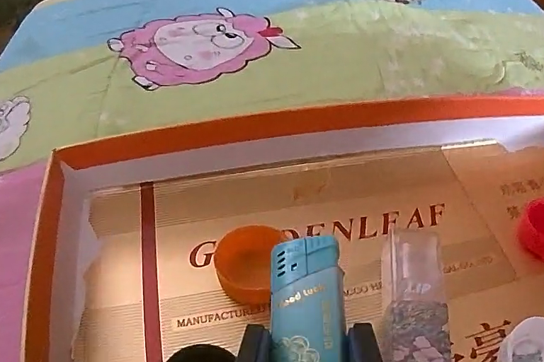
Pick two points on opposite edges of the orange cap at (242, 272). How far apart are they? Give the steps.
Physical span ≈ 3.2 cm
Edge pixels: (233, 301), (259, 225)
Span in the image = √((259 − 233)² + (301 − 225)²) = 80 px
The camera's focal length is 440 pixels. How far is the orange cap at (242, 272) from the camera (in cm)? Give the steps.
Distance from the camera = focal length × physical span ÷ span in the image = 440 × 3.2 ÷ 80 = 17.6 cm
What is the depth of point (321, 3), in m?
0.33
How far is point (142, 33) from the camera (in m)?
0.29
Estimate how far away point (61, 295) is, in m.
0.14
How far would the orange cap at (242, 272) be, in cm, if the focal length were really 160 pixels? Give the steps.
Distance from the camera = focal length × physical span ÷ span in the image = 160 × 3.2 ÷ 80 = 6.4 cm
